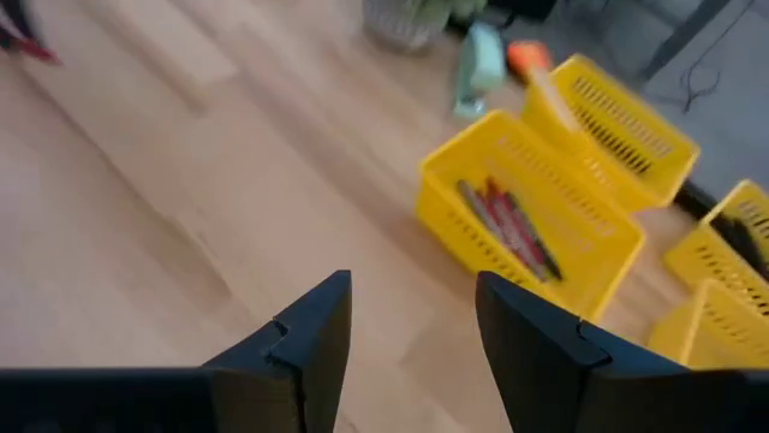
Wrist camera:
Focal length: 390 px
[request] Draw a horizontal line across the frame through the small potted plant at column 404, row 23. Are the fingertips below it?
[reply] Yes
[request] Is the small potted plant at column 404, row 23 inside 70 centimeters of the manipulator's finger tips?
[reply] Yes
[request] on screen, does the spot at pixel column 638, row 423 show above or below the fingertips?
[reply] Below
